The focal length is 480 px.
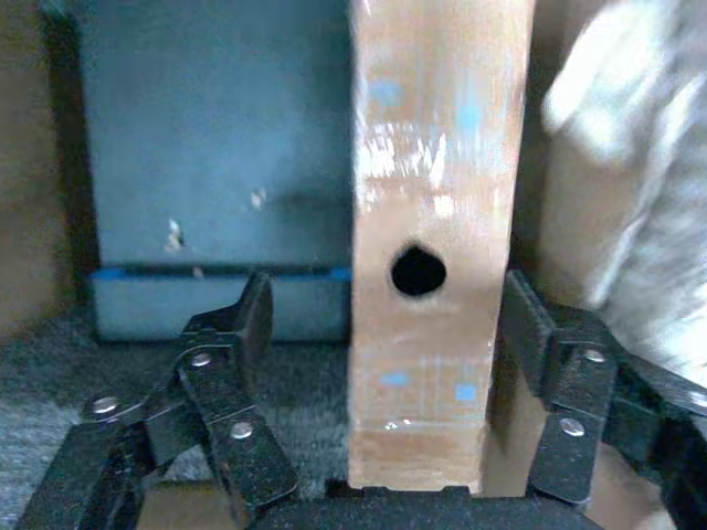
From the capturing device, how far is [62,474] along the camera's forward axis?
3.16 inches

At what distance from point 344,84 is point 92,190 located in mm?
175

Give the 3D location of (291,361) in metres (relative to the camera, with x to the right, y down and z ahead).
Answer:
(-0.036, 0.055, 0.275)

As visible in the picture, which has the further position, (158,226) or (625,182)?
(158,226)

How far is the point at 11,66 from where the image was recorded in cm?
26.9

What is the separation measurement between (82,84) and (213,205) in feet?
0.34

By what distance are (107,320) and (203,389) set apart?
0.21m

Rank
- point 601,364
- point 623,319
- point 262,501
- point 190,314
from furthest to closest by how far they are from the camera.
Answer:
point 190,314, point 623,319, point 601,364, point 262,501

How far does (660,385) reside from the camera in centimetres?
9.8

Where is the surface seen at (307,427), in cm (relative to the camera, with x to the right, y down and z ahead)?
(-2.2, 7.8, 23.0)

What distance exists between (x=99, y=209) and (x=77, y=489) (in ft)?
0.84

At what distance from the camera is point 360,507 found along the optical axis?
0.07m

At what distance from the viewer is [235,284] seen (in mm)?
281

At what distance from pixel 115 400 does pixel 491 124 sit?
110 mm

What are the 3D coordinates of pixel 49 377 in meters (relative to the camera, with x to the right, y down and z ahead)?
(-0.153, 0.056, 0.241)

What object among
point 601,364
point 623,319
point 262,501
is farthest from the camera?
point 623,319

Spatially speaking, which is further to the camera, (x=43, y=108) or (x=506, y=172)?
(x=43, y=108)

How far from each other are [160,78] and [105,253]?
0.367 ft

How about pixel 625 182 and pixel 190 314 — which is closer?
pixel 625 182

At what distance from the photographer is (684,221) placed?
10.8 cm

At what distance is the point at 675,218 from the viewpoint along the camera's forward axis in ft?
0.36

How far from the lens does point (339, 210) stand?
0.991ft

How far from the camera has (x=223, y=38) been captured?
28.0cm
